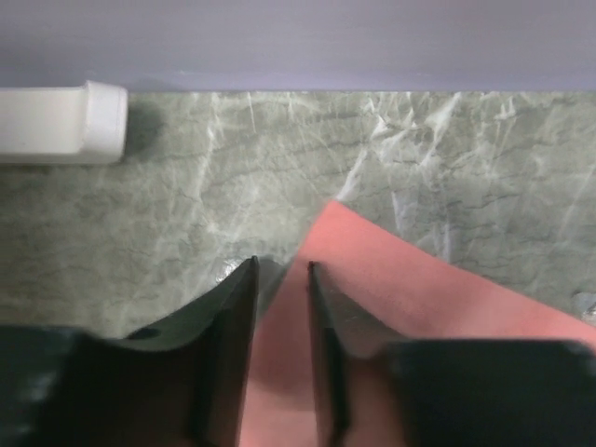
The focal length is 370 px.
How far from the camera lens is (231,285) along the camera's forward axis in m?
0.112

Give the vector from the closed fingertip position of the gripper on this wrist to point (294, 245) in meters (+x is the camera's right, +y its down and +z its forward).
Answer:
(0.005, -0.009, 0.008)

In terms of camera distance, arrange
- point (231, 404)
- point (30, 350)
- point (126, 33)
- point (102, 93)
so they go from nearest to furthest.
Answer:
point (30, 350), point (231, 404), point (102, 93), point (126, 33)

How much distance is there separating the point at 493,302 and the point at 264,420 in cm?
10.6

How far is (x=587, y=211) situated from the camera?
145 mm

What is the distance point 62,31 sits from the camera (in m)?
0.173

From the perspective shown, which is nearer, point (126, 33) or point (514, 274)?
point (514, 274)

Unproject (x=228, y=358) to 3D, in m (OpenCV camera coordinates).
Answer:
(-0.017, 0.032, 0.089)

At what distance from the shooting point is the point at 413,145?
0.155m

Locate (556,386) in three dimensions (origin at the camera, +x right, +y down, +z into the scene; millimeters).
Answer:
(22, 14, 31)

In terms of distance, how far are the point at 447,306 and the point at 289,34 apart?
0.450ft

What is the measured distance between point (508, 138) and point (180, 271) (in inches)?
5.99

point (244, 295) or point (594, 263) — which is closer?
point (244, 295)

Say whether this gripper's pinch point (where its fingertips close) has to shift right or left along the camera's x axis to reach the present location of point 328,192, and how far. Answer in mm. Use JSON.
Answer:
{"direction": "right", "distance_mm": 19}

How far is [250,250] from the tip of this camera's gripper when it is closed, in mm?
18

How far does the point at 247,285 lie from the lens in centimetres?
11.7

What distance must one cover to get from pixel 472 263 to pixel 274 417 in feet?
0.342

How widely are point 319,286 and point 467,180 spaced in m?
0.084

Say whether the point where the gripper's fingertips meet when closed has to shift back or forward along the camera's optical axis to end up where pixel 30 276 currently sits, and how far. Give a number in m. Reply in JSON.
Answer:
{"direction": "forward", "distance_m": 0.020}

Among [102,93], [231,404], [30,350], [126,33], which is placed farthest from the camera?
[126,33]

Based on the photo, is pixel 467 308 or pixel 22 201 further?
pixel 22 201

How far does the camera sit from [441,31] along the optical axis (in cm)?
15.7

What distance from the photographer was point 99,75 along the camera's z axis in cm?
17.5

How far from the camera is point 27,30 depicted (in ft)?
0.573

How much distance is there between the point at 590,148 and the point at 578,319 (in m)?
0.069

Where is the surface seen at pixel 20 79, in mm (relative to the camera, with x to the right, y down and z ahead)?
(-137, -73, 179)

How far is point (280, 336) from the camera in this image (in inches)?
6.06
